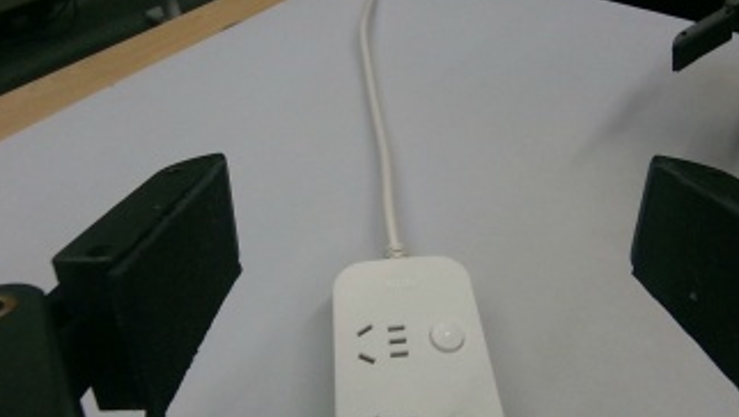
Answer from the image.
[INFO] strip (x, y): (x=418, y=386)
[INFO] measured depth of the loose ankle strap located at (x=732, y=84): Not in this picture.
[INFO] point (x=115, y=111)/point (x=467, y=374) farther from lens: Point (x=115, y=111).
